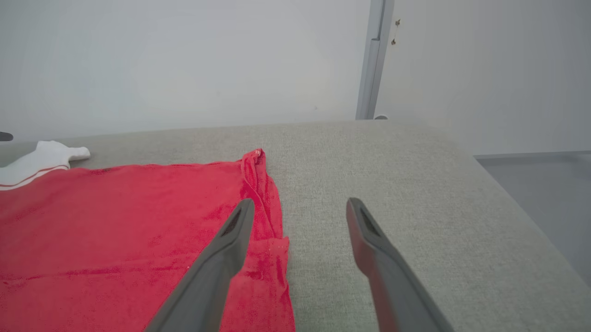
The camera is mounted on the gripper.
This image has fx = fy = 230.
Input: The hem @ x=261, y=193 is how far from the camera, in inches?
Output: approximately 10 in
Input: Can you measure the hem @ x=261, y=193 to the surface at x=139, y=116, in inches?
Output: approximately 19 in
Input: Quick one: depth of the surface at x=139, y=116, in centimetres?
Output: approximately 56 cm
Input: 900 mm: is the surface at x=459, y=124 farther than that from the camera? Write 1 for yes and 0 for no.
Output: 0
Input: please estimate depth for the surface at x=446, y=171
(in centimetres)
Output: approximately 28 cm
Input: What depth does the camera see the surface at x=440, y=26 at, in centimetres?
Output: approximately 50 cm
